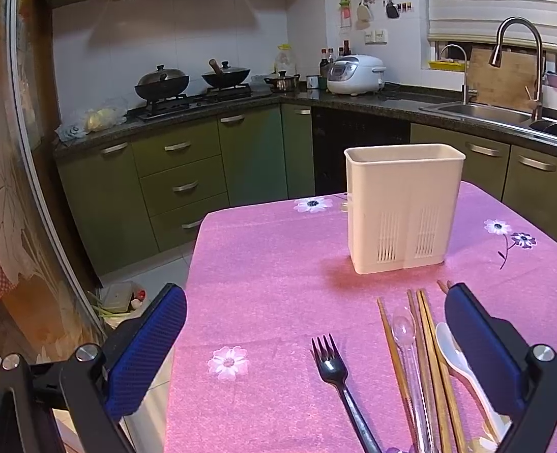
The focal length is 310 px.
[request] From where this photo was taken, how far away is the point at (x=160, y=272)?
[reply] 163.1 centimetres
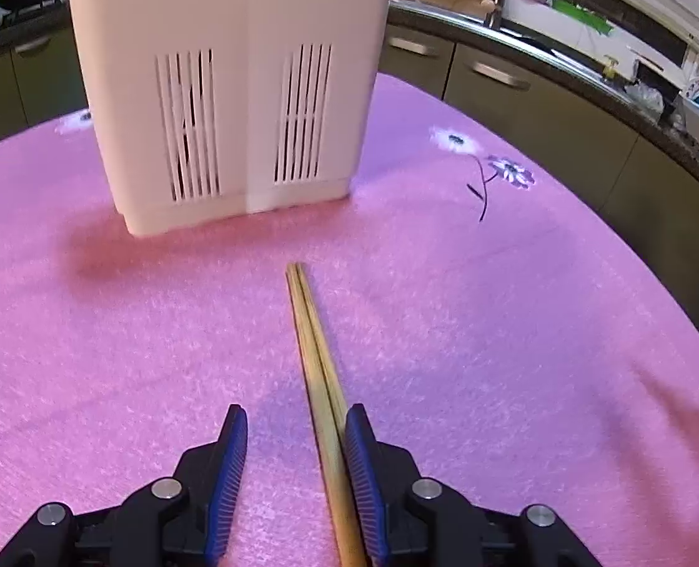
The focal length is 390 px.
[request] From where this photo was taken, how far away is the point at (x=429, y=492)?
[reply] 7.2 centimetres
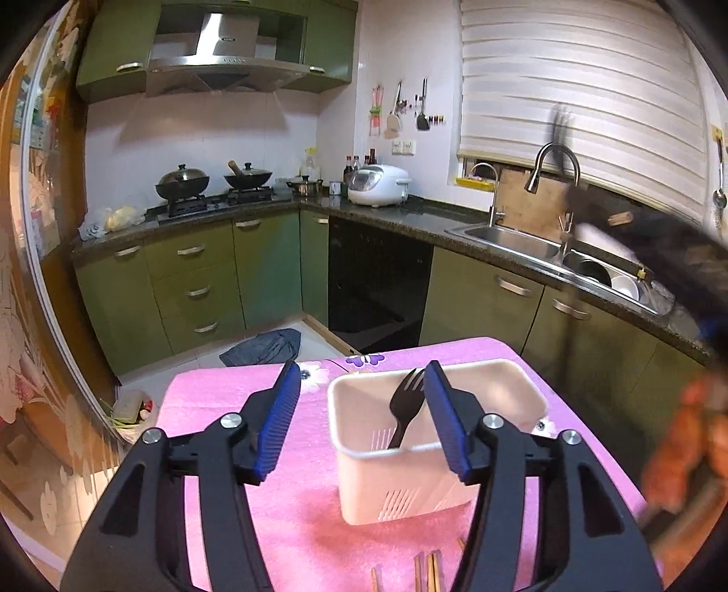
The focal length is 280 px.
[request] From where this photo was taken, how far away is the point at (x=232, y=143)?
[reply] 151.6 centimetres
